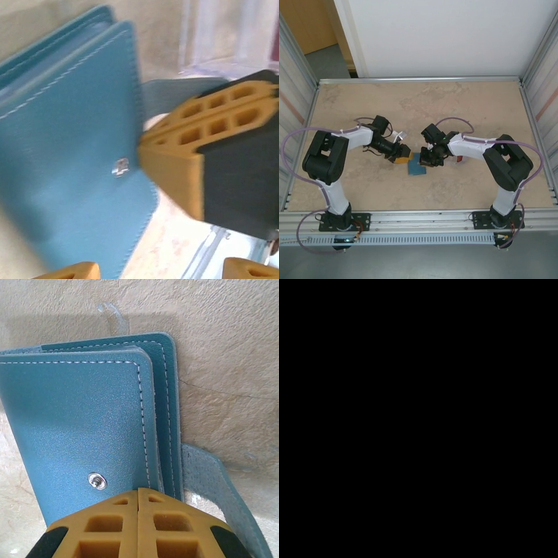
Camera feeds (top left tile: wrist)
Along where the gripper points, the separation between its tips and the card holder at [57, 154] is 0.02 m.
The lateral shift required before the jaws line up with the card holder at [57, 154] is 0.03 m left.
